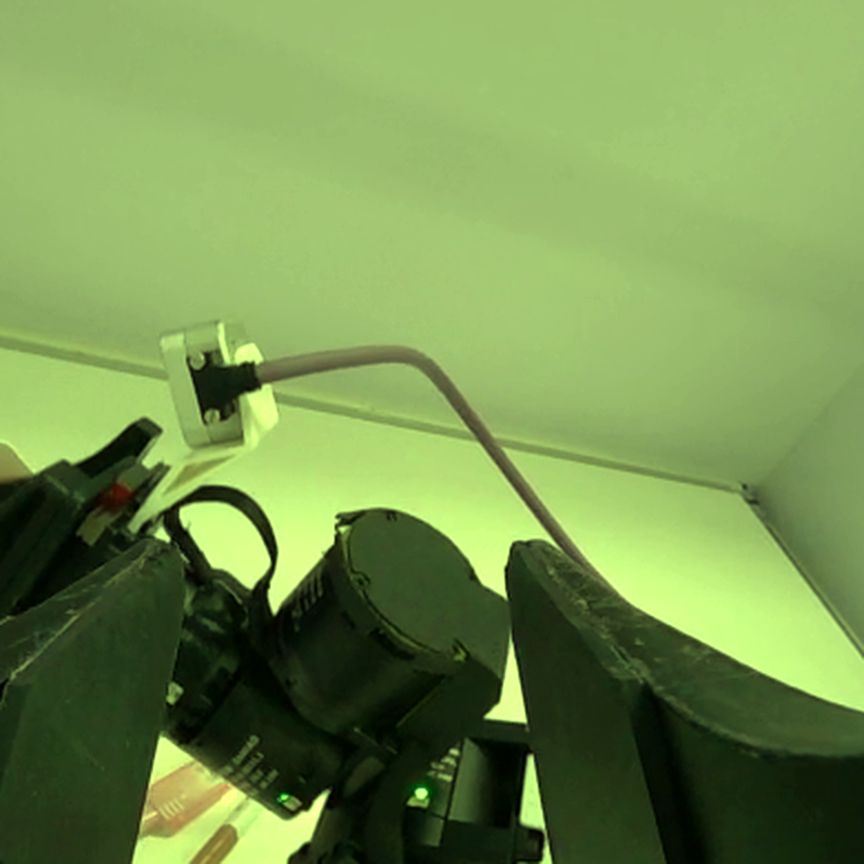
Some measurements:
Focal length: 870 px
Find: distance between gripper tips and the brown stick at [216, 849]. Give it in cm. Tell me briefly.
Close to 36.3 cm.

